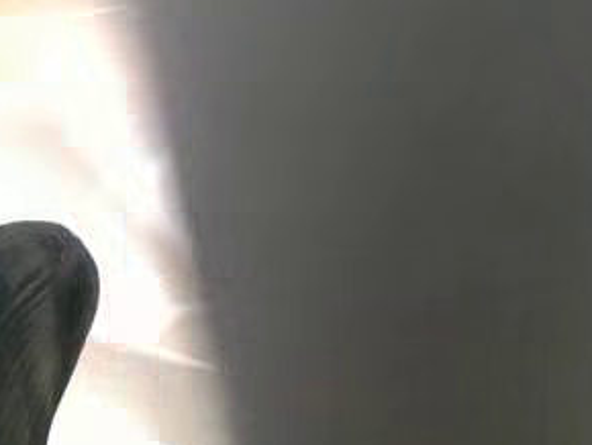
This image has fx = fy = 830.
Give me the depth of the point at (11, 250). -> I'd say 8.1 centimetres.
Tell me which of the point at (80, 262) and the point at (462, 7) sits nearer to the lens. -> The point at (462, 7), I think.
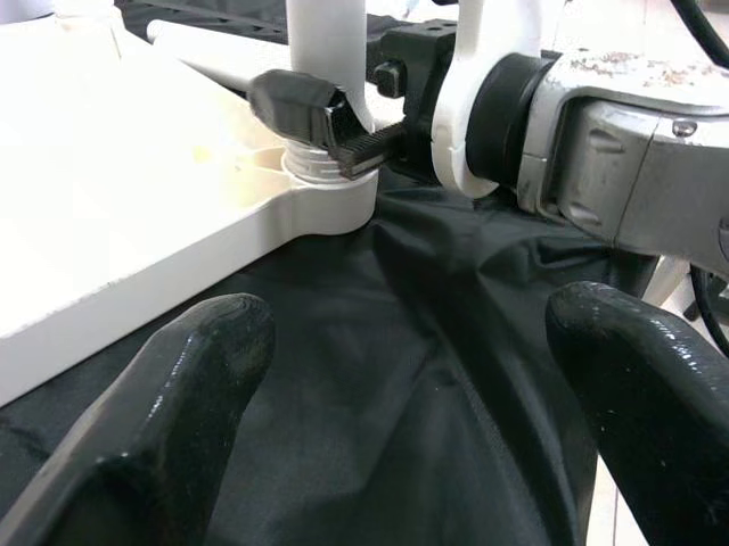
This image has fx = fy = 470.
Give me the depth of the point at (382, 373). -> I'd say 20.1 centimetres.
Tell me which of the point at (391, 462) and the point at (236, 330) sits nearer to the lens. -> The point at (236, 330), I think.
